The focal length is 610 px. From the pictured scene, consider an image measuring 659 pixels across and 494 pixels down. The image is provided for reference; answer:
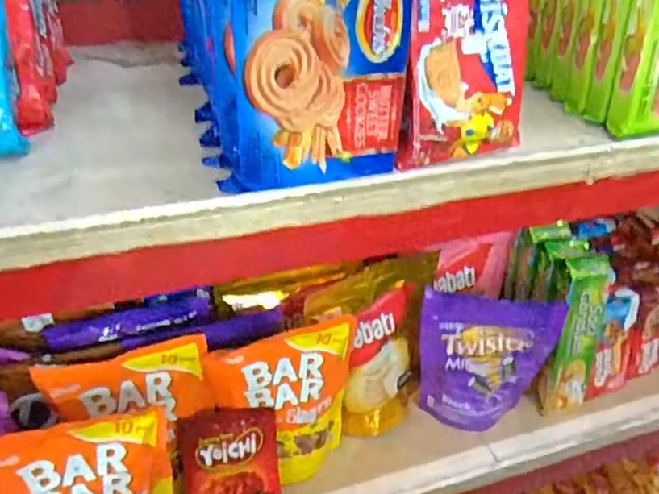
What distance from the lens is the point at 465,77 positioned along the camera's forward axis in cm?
44.8

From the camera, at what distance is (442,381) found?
0.732 m

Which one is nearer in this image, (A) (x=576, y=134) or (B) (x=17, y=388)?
(A) (x=576, y=134)

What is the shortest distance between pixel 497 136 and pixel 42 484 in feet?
1.547

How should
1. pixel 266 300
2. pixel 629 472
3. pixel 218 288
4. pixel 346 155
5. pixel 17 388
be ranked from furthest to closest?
pixel 629 472, pixel 266 300, pixel 218 288, pixel 17 388, pixel 346 155

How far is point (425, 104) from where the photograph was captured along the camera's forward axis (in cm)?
44.3

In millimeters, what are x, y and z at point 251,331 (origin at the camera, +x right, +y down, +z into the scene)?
(-88, 96, 694)

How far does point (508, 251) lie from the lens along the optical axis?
31.67 inches

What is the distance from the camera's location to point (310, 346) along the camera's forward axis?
61.7cm

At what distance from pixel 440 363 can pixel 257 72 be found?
0.453 metres

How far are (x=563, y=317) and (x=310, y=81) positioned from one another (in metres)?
0.448

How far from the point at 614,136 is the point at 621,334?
0.353 m

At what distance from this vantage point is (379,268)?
2.239 ft

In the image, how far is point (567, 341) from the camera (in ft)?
2.402

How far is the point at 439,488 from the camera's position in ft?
2.257

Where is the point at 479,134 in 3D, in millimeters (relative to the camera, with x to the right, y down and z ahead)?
(116, -86, 468)

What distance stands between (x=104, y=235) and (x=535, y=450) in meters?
0.579

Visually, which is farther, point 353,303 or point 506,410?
point 506,410

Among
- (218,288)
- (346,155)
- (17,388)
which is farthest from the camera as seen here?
(218,288)

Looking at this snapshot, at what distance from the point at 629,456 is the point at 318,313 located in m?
0.606

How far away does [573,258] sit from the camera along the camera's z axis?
705mm

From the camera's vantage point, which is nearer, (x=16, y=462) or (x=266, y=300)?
(x=16, y=462)

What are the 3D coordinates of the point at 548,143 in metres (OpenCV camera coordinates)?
(0.188, -0.089, 0.518)
